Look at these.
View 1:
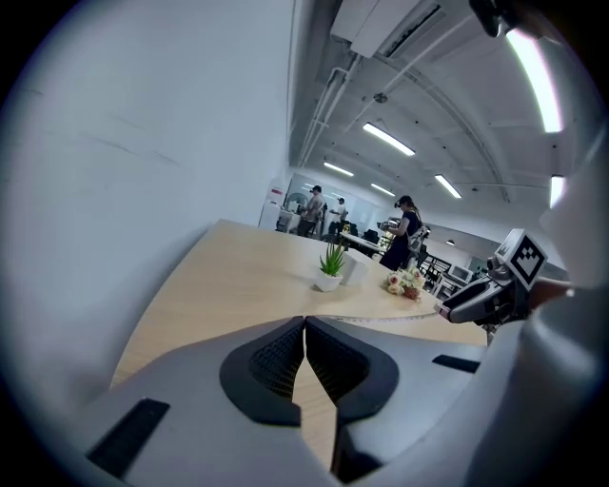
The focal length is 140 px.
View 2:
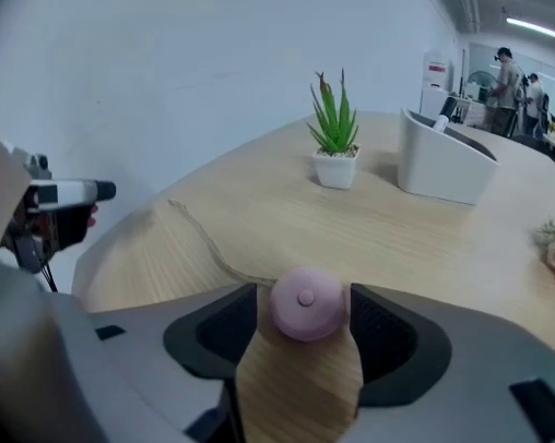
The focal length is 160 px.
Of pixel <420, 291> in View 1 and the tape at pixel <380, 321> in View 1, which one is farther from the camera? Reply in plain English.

Farther: pixel <420, 291> in View 1

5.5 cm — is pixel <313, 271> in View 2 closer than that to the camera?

no

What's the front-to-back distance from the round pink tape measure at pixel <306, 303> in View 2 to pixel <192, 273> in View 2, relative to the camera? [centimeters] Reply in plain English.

6.2 cm, approximately.

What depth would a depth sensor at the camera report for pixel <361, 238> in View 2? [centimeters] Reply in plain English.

It's about 14.1 cm away.

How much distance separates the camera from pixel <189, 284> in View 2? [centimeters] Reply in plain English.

Depth: 15.3 cm.

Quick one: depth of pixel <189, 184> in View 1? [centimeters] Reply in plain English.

About 42.3 cm from the camera.

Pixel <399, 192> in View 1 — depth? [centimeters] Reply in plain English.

Depth: 456.5 cm.

